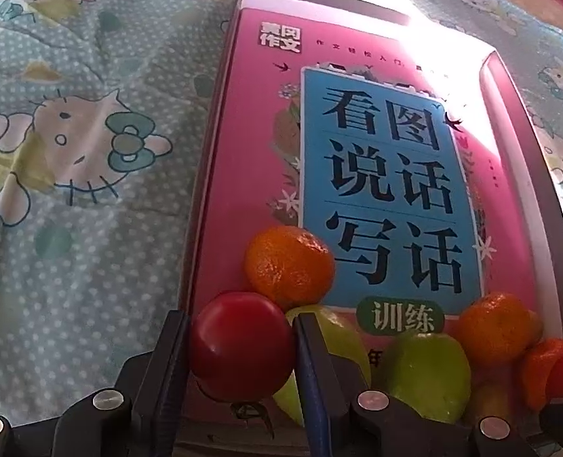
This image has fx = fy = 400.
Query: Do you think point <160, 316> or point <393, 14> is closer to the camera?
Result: Point <160, 316>.
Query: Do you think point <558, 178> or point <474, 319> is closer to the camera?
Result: Point <474, 319>.
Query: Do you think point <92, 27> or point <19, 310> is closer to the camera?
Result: Point <19, 310>.
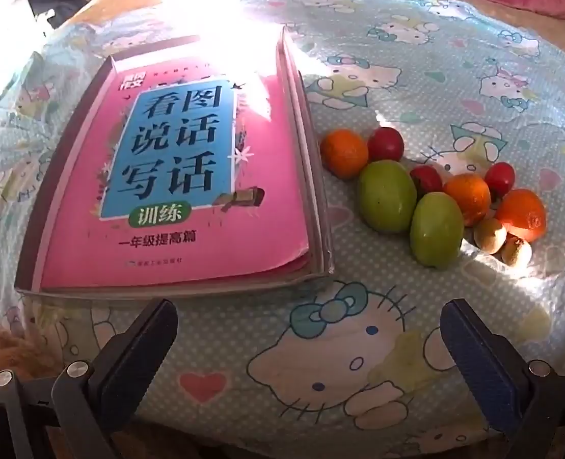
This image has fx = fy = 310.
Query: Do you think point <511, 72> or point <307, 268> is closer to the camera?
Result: Point <307, 268>.
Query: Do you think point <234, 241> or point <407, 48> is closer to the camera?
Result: Point <234, 241>.
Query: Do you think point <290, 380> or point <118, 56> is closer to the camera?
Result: Point <290, 380>.
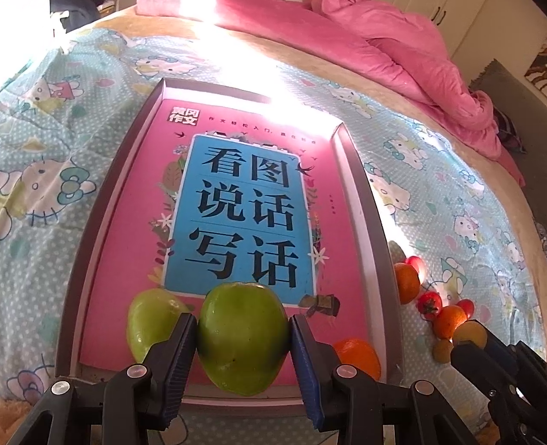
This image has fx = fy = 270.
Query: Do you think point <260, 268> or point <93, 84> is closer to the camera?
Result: Point <260, 268>.
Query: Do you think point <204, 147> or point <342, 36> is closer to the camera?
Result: Point <204, 147>.
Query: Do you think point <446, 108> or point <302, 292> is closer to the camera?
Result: Point <302, 292>.
